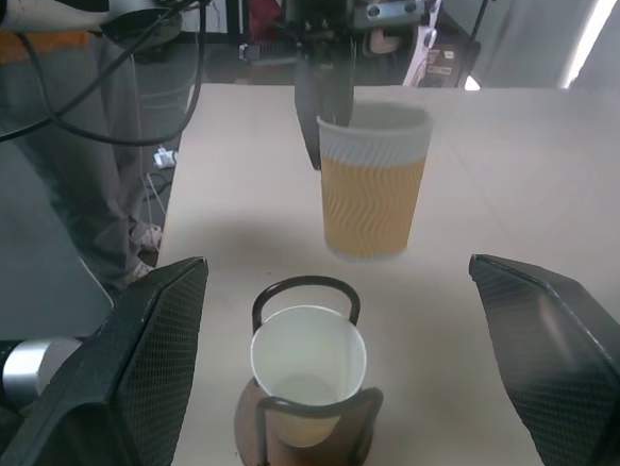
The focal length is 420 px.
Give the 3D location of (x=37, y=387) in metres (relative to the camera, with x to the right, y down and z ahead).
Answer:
(-0.269, 0.153, 0.405)

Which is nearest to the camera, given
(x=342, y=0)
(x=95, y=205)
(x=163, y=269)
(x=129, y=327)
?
(x=129, y=327)

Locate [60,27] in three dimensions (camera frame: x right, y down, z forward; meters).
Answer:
(-0.178, -0.146, 0.290)

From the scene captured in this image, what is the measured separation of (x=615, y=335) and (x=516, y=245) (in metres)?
0.451

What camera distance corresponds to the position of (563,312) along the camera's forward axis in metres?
0.070

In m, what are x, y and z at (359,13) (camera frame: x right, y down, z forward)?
(0.027, -0.117, 0.222)

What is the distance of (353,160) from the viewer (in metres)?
0.233

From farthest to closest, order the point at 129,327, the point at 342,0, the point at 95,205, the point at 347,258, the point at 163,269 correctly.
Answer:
the point at 95,205
the point at 347,258
the point at 342,0
the point at 163,269
the point at 129,327

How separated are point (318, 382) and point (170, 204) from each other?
273mm

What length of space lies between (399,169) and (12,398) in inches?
16.86

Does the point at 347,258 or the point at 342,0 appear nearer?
the point at 342,0

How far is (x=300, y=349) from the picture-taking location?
0.307 metres

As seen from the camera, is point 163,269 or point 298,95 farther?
point 298,95

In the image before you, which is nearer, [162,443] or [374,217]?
[162,443]

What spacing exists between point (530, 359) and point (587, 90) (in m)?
0.941

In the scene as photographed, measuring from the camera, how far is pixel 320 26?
0.225 m

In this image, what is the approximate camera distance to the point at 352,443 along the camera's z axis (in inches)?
12.06

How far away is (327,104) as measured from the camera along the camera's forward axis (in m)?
0.244

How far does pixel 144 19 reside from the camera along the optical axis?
0.998 ft

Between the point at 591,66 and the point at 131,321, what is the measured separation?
3.741 feet

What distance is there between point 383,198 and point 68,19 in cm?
25.1

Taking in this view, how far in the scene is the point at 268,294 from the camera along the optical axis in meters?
0.271

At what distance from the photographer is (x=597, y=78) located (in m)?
0.913
